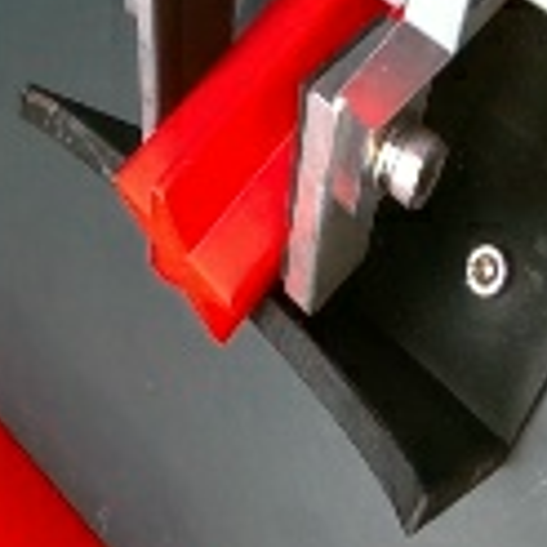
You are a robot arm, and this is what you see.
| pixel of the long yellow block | No long yellow block in view. |
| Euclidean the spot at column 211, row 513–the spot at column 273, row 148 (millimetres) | 112 |
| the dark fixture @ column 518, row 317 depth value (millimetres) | 177 |
